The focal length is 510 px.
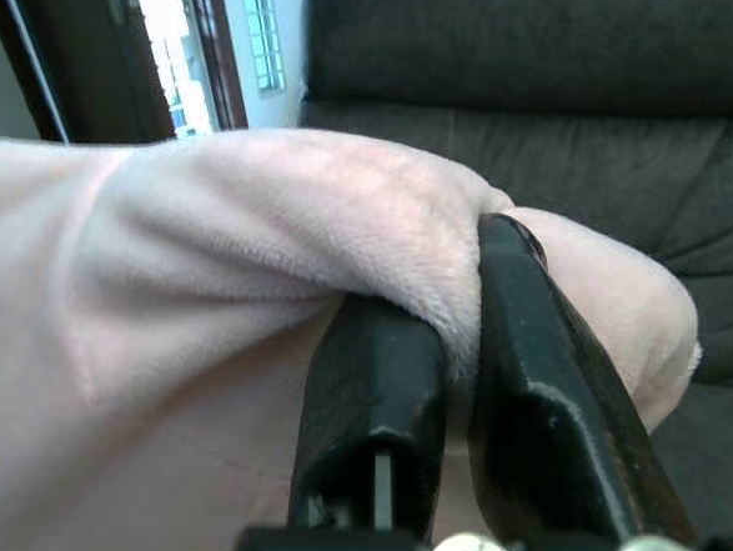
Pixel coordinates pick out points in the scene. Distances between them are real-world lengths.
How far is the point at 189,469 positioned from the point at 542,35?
2.112 feet

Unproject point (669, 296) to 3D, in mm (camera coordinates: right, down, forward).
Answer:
(54, 4, 89)

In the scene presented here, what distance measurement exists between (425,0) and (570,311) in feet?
2.235

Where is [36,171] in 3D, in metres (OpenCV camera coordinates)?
(-0.075, -0.023, 0.113)

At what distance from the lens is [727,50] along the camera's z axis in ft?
1.774

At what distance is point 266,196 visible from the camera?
0.070 metres

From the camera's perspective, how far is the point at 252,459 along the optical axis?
9.5 centimetres

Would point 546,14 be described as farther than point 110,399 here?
Yes

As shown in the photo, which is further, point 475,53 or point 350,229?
point 475,53

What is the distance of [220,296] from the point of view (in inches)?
2.98

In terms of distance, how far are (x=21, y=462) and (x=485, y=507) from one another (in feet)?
0.288

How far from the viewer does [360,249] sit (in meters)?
0.062

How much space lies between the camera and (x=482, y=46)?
0.626m

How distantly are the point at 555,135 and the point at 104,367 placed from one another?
65.5 cm

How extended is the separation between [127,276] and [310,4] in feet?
2.527

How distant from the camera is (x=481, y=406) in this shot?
62 mm

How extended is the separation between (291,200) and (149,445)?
0.192 feet

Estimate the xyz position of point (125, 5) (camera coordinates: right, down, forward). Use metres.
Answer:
(-0.556, -0.622, 1.144)

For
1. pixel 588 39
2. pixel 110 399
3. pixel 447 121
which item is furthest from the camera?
pixel 447 121

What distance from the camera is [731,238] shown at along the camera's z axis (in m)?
0.595

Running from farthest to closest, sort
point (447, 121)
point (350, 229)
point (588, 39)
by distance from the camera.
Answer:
1. point (447, 121)
2. point (588, 39)
3. point (350, 229)

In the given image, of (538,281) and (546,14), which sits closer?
(538,281)

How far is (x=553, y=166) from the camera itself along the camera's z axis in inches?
25.25
